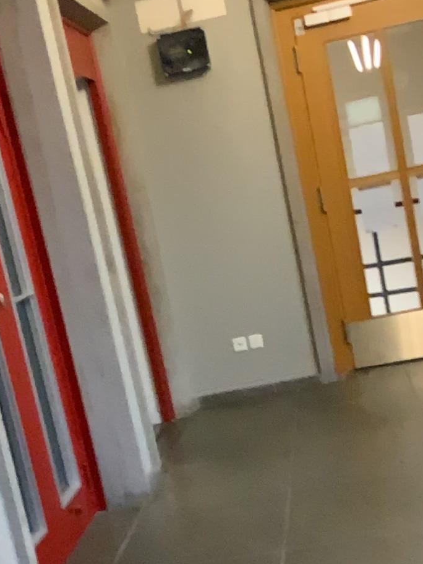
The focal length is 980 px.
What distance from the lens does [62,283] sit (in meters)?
4.36

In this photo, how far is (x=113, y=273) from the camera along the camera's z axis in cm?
461

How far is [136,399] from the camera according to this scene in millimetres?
4656

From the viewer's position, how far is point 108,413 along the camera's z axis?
14.6 ft

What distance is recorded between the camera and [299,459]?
4.75m

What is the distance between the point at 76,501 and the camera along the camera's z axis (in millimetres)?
4221

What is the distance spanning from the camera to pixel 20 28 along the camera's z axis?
4.24m

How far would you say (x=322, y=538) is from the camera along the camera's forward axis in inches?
145

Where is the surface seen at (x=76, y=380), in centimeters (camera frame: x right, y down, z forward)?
(-60, 44, 435)

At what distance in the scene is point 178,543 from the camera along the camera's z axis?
3.94 meters
